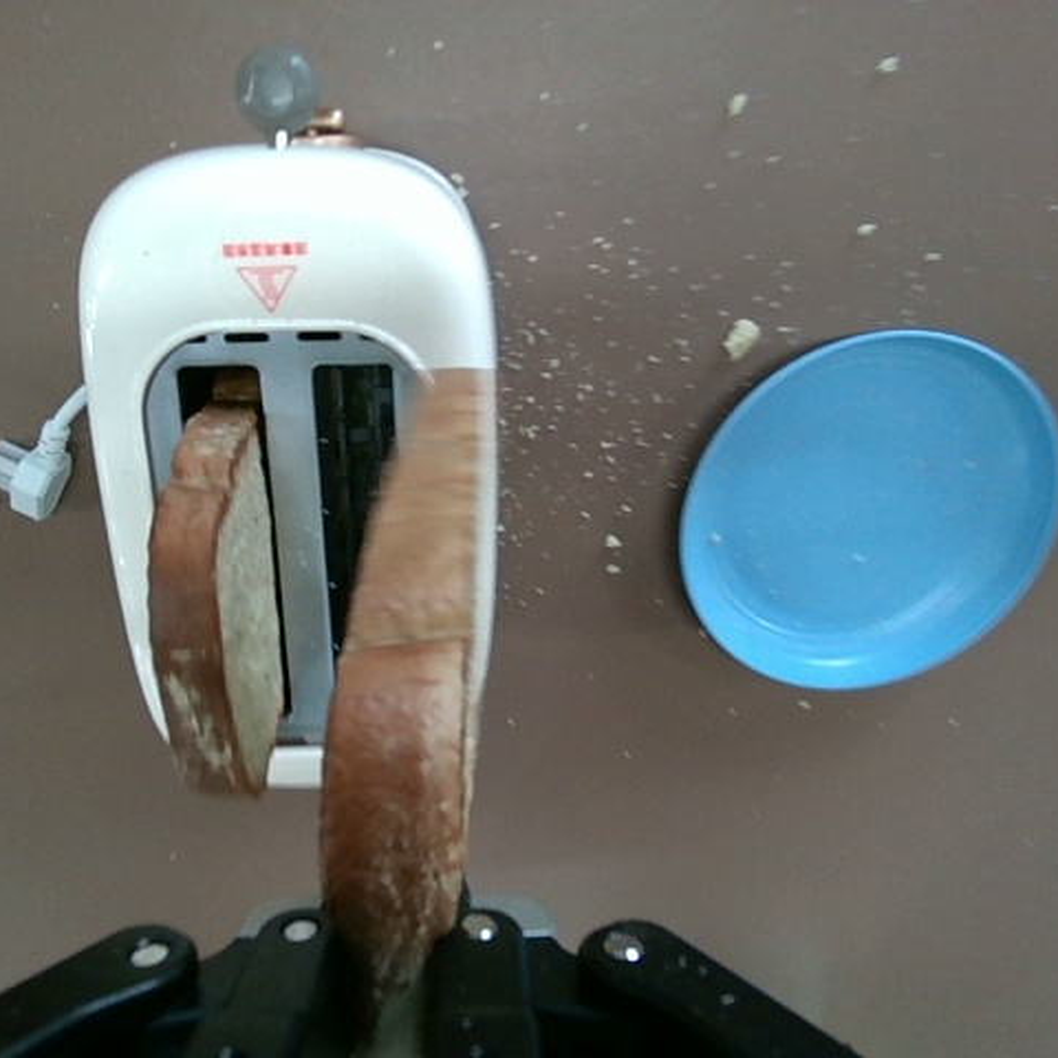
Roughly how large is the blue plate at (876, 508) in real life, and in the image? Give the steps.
Actual size: about 19.6 cm
Opposite edges: (693, 598), (1054, 418)
Size in pixels = sqrt((1054 - 693)^2 + (598 - 418)^2) = 403 px
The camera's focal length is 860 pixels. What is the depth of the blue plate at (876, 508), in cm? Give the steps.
Distance from the camera = focal length * actual size / size in pixels = 860 * 19.6 / 403 = 41.8 cm
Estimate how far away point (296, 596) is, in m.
0.293
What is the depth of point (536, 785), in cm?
52.2
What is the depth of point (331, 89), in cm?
37.2
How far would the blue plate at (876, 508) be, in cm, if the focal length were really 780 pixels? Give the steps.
Distance from the camera = focal length * actual size / size in pixels = 780 * 19.6 / 403 = 37.9 cm
